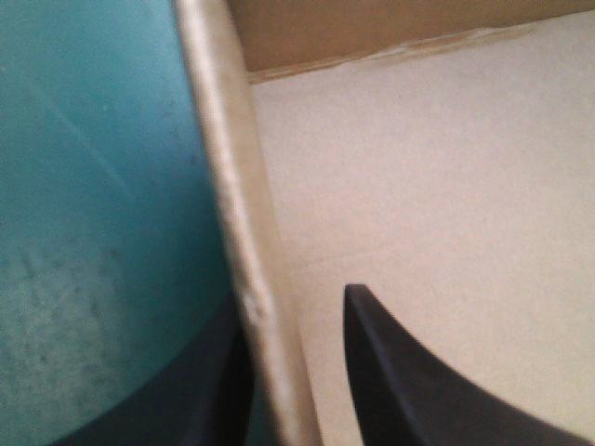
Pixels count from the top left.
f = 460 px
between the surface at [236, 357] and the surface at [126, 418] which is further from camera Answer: the surface at [236, 357]
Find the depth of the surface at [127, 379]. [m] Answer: about 0.167m
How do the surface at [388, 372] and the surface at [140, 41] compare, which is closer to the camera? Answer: the surface at [388, 372]
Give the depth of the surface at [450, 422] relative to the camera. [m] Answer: about 0.062m
